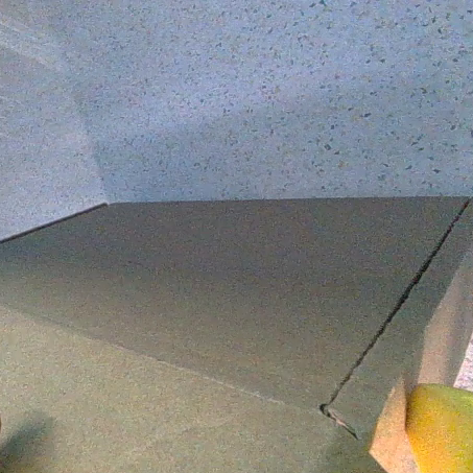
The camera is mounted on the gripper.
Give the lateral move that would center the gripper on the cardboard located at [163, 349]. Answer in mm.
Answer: 9mm to the left
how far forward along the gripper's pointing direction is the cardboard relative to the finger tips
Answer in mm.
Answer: 18mm
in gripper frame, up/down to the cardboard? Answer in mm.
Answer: 2mm up
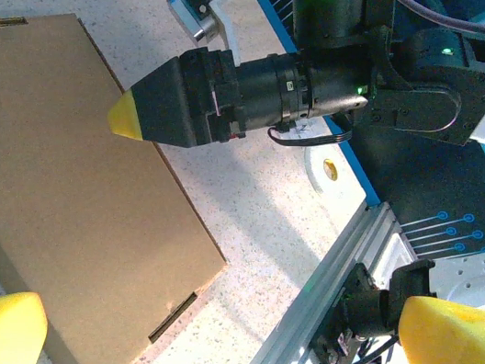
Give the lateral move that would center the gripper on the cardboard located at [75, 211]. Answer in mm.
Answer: 110mm to the left
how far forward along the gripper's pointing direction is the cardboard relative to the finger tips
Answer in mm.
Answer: 160mm
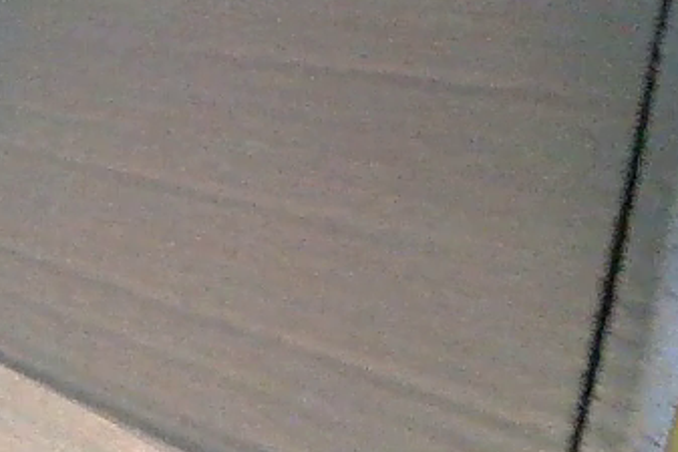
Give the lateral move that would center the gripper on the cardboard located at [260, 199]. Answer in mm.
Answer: 2mm to the left
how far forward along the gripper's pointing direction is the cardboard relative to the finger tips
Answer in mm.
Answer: 111mm
